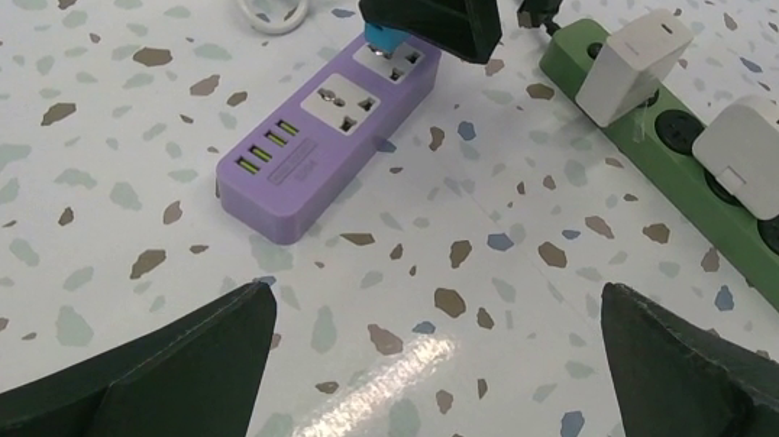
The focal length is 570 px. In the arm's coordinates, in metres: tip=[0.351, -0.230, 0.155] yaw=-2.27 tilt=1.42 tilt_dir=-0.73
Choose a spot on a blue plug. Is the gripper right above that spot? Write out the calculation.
Blue plug: pixel (385, 41)
Where the gripper would land: (385, 416)
Error right in the picture ~ -0.018 m
Error up in the picture ~ 0.183 m
Picture right, in the arm's axes = (cos(yaw), sin(yaw)) = (cos(-2.27), sin(-2.27)) = (-0.644, -0.765)
Picture up, in the arm's axes = (-sin(yaw), cos(yaw)) = (0.765, -0.644)
Move = error right * picture right + error up * picture up = -0.018 * (-0.644, -0.765) + 0.183 * (0.765, -0.644) = (0.152, -0.104) m
Goal = tip + move = (0.351, -0.230) + (0.152, -0.104) = (0.503, -0.334) m
Length of the move = sqrt(0.152**2 + (-0.104)**2) = 0.184 m
Lined up (within 0.02 m)? 0.184 >= 0.02, so no
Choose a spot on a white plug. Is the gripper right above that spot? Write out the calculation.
White plug: pixel (758, 152)
Where the gripper would land: (385, 416)
Error right in the picture ~ 0.195 m
Error up in the picture ~ 0.135 m
Picture right, in the arm's axes = (cos(yaw), sin(yaw)) = (cos(-2.27), sin(-2.27)) = (-0.644, -0.765)
Picture up, in the arm's axes = (-sin(yaw), cos(yaw)) = (0.765, -0.644)
Move = error right * picture right + error up * picture up = 0.195 * (-0.644, -0.765) + 0.135 * (0.765, -0.644) = (-0.022, -0.236) m
Goal = tip + move = (0.351, -0.230) + (-0.022, -0.236) = (0.329, -0.466) m
Length of the move = sqrt((-0.022)**2 + (-0.236)**2) = 0.237 m
Lined up (within 0.02 m)? 0.237 >= 0.02, so no
